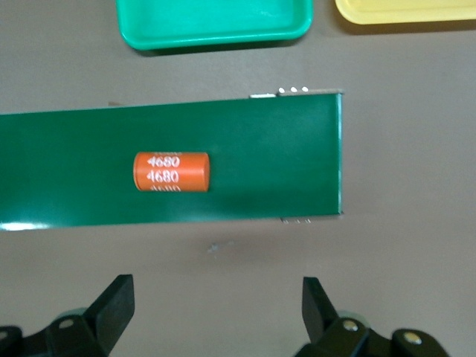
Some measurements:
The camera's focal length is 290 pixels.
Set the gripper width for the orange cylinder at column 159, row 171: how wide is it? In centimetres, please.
About 4.6 centimetres

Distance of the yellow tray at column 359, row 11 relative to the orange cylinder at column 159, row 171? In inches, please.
About 13.3 inches

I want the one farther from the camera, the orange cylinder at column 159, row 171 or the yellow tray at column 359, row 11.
The yellow tray

